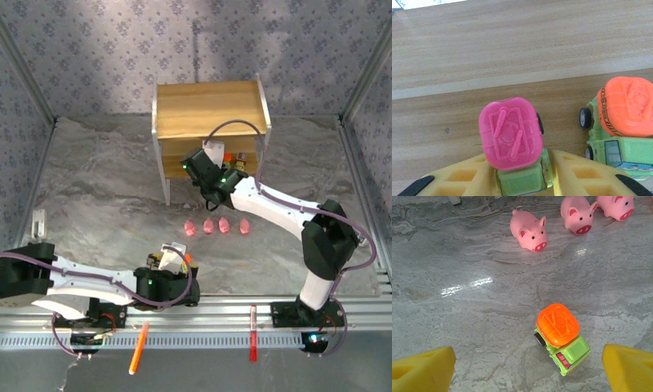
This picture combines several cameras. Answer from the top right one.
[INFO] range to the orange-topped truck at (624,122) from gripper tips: 5.6 centimetres
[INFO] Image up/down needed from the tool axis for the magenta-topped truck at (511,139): up
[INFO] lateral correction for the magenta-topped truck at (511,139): left: 0.6 centimetres
